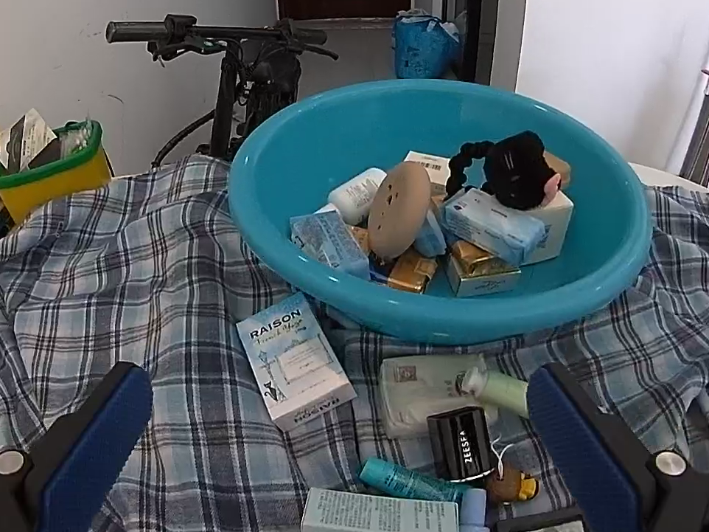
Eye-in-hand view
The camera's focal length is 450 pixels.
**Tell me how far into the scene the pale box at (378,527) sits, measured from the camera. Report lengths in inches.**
About 7.5 in.

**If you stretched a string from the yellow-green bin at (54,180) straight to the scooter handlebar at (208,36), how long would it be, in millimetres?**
About 425 mm.

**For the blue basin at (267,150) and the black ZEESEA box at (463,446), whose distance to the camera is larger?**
The blue basin.

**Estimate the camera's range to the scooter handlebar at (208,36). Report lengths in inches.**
About 28.1 in.

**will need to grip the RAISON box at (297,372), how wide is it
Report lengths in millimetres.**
About 55 mm.

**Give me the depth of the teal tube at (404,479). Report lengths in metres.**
About 0.237 m.

